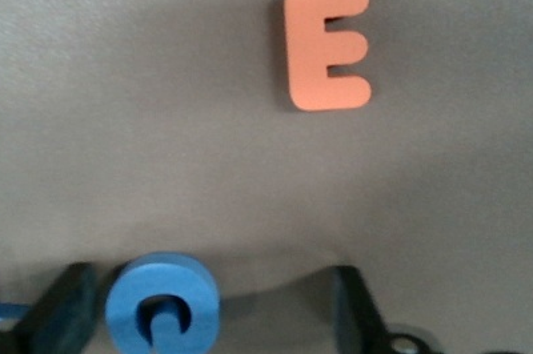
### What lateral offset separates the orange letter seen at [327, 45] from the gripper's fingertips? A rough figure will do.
That's 3 cm right.

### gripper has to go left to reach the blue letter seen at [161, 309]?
yes

